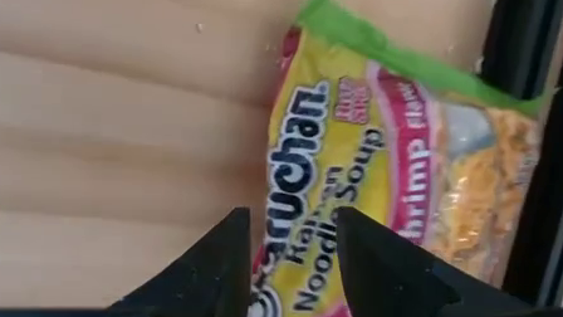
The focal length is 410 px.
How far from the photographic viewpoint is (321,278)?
0.488 ft

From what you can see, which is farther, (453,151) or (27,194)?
(453,151)

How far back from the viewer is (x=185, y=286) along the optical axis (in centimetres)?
6.4

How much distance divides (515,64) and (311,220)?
13.8 centimetres

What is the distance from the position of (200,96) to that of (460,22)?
13.5cm

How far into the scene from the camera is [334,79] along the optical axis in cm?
15.1

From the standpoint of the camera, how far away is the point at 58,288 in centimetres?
14.8

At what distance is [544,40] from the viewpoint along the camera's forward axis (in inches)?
8.22

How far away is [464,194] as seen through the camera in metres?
0.17

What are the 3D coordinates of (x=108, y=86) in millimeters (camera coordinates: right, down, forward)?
(-63, -26, 145)

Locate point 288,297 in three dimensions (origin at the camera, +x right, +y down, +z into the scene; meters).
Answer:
(0.002, 0.050, 0.146)

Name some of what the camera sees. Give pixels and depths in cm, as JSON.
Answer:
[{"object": "pink-and-green packet", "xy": [401, 175], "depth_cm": 15.6}]

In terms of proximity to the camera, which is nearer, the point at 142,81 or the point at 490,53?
the point at 142,81

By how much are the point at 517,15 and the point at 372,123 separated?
11.2 cm

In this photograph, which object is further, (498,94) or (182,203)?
(498,94)

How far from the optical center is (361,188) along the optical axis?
15.1 centimetres

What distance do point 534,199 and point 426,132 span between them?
0.12 meters

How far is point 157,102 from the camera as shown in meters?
0.15
